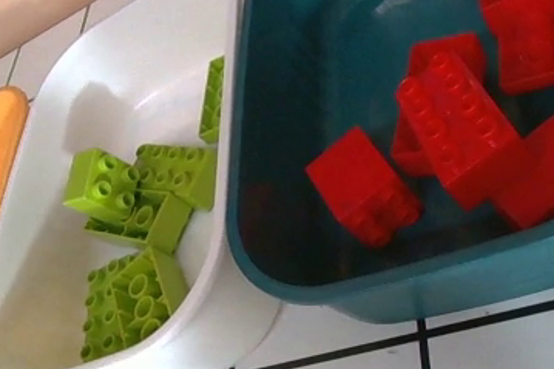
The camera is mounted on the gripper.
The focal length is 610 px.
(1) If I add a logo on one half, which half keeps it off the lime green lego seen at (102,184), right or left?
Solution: right
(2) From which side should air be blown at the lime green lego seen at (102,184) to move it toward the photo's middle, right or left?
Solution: left
